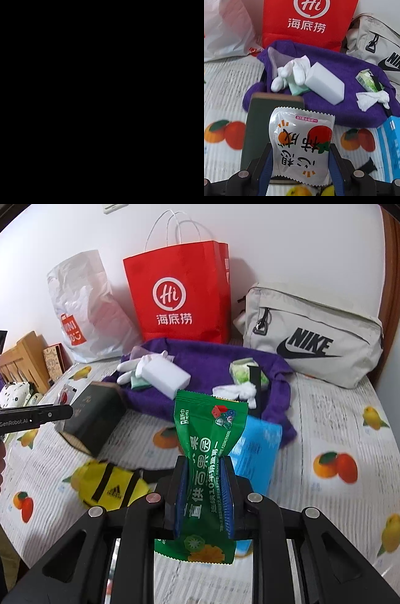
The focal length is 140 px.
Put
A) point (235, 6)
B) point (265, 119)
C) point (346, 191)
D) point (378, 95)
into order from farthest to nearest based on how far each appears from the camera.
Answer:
1. point (378, 95)
2. point (235, 6)
3. point (265, 119)
4. point (346, 191)

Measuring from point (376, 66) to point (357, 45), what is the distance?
0.284ft

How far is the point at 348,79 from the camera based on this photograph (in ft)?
1.186

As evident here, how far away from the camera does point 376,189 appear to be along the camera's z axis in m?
0.060

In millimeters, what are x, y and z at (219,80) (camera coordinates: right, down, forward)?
(-182, -43, 275)

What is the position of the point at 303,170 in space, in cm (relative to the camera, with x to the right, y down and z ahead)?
(0.1, 6.1, 10.8)

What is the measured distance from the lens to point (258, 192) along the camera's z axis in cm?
6.1

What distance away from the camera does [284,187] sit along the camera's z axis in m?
0.175

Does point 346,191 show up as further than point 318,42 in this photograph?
No

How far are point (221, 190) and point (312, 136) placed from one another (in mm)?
77

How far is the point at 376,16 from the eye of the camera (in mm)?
343

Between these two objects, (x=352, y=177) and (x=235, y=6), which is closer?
(x=352, y=177)

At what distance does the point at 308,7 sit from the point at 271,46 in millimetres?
135

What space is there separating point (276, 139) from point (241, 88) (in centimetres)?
19.9

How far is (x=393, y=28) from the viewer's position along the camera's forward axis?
0.345 m

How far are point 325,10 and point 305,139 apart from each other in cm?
31.7

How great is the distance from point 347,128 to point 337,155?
0.184 m

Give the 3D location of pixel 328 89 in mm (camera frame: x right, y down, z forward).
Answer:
(50, -16, 267)

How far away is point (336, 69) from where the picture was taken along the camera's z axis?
38.0 cm

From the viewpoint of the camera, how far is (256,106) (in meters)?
0.183

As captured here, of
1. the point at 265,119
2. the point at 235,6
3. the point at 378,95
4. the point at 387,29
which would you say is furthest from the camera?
the point at 387,29

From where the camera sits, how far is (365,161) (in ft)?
0.744

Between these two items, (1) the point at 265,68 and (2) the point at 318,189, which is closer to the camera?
(2) the point at 318,189
